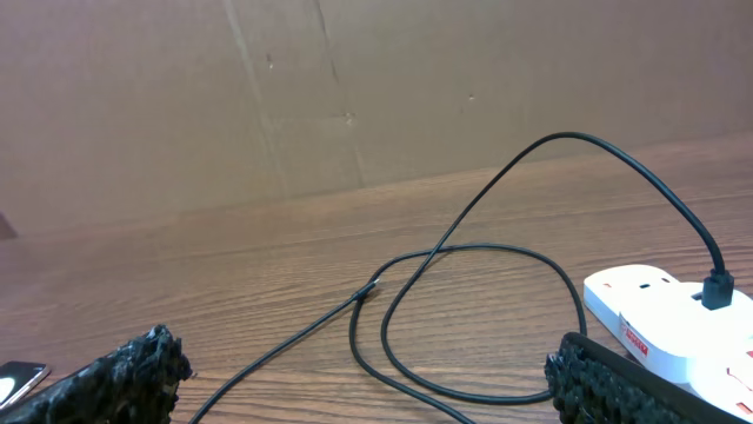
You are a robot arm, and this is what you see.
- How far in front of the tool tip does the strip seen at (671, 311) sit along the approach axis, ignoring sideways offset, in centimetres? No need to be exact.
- 11 centimetres.
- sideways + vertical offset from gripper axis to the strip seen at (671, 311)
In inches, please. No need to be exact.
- 7 inches to the right, 3 inches down.
